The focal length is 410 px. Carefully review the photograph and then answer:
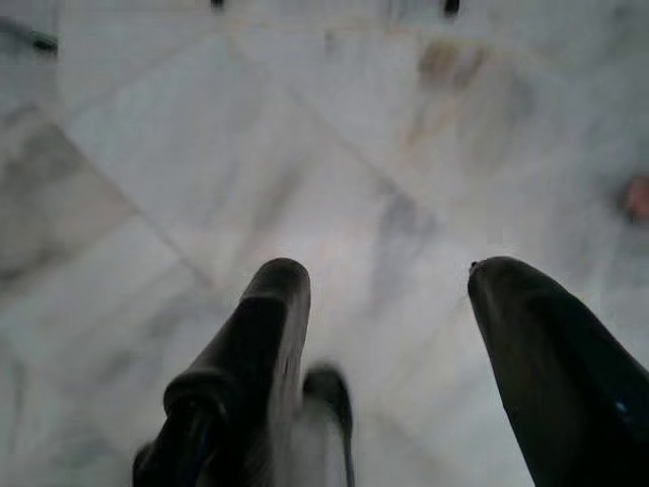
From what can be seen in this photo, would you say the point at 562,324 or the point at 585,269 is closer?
the point at 562,324

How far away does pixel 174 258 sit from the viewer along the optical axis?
0.672 m

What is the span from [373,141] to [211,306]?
370 millimetres

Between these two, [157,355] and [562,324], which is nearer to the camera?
[562,324]

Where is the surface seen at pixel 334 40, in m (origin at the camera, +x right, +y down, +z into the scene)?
(0.016, -0.352, 0.721)

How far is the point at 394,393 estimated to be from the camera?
0.606 metres

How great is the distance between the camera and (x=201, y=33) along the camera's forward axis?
2.578ft

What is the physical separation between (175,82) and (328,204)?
393mm

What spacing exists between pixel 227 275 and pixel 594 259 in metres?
0.565

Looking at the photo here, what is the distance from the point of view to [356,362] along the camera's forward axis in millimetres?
618

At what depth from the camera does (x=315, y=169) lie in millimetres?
669

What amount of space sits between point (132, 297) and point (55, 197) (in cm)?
28.4

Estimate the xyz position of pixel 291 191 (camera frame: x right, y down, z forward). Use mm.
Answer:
(-54, -80, 666)

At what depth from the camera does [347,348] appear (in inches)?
24.47

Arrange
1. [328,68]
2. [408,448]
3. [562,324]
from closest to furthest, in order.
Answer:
[562,324]
[408,448]
[328,68]

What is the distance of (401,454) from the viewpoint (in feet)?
1.952

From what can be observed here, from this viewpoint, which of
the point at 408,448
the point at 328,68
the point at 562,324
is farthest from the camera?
the point at 328,68

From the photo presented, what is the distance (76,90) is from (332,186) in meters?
0.552

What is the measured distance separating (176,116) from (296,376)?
77.2cm

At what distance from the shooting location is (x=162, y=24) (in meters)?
0.797

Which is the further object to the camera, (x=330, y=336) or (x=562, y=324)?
(x=330, y=336)

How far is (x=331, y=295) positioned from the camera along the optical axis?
2.081ft

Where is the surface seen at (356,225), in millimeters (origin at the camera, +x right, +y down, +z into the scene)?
(49, -23, 647)
